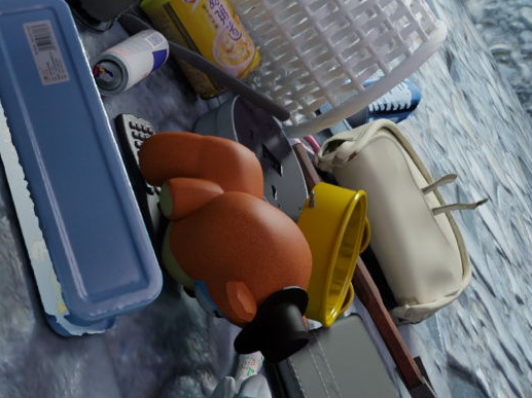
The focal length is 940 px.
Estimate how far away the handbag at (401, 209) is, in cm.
101.2
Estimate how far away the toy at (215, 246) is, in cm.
63.8
